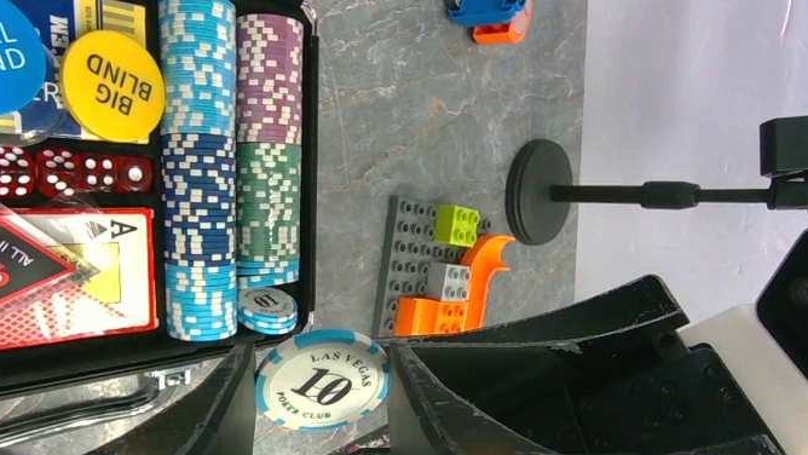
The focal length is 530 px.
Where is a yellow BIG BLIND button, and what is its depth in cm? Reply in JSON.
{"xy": [113, 85], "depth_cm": 24.3}
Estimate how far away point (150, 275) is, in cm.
27.8
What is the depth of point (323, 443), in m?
0.419
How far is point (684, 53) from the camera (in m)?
0.532
